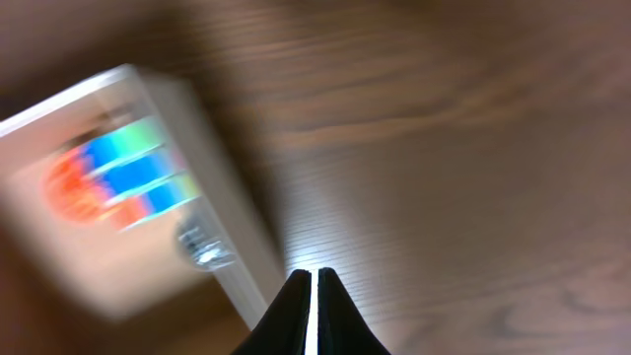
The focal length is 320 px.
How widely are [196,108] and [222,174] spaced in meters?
0.052

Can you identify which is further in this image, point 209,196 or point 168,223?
point 168,223

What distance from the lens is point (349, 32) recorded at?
238mm

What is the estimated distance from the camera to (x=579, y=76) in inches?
10.32

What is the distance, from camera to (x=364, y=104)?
9.85 inches

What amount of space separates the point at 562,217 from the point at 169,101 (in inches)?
13.75

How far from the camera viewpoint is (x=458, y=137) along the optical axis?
0.264 m

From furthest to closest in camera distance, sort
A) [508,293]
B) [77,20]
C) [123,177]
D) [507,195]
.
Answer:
[508,293], [507,195], [77,20], [123,177]

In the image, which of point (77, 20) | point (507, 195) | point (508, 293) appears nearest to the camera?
point (77, 20)

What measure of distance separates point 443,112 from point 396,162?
54 mm

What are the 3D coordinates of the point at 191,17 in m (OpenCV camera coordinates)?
(-0.086, -0.113, 0.225)

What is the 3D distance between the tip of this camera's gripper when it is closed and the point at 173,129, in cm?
16.7

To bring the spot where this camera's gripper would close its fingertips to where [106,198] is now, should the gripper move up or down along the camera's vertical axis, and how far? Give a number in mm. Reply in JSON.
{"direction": "up", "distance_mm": 20}

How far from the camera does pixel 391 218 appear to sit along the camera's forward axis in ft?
0.896

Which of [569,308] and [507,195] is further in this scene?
[569,308]

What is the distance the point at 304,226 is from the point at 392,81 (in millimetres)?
136

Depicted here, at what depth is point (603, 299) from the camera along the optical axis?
313 mm

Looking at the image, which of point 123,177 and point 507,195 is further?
point 507,195

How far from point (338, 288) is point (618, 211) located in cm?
35.0

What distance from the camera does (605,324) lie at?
32.0 cm

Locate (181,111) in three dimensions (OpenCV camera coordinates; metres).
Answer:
(-0.096, -0.047, 0.235)

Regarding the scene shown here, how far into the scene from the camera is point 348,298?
7.5 centimetres

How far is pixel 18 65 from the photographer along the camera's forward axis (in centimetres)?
22.1

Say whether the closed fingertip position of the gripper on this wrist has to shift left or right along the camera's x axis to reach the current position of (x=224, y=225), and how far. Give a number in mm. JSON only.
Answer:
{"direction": "left", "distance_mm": 65}

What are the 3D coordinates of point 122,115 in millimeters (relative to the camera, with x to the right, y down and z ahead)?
(-134, -43, 225)

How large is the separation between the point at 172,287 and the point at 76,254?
0.078 metres

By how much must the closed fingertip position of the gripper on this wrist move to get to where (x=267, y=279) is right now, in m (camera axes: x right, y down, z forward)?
(-0.038, 0.054, 0.179)
